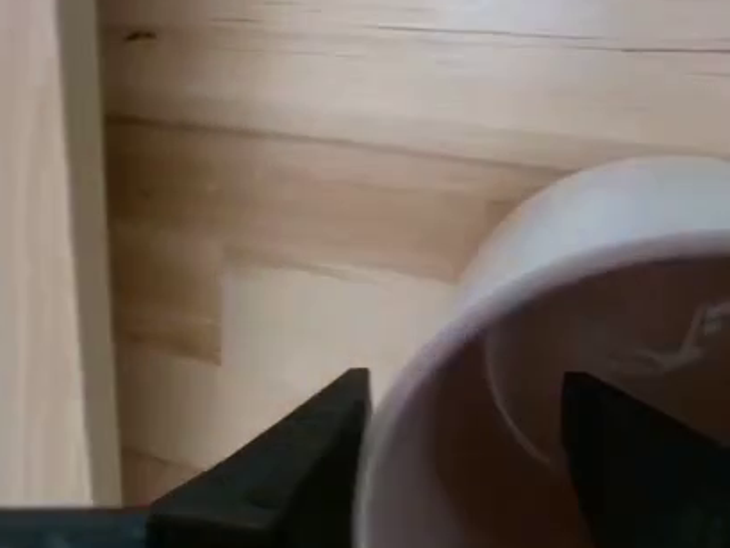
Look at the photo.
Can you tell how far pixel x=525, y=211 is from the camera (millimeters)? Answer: Its depth is about 123 mm.
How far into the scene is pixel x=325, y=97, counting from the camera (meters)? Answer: About 0.151 m from the camera.
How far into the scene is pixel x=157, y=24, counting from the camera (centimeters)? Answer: Looks like 16.6 cm.
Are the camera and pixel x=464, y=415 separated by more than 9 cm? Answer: yes
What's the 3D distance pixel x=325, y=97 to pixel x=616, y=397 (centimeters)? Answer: Best guess: 10.3 cm.
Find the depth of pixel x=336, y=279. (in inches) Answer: Estimated at 6.4 in.
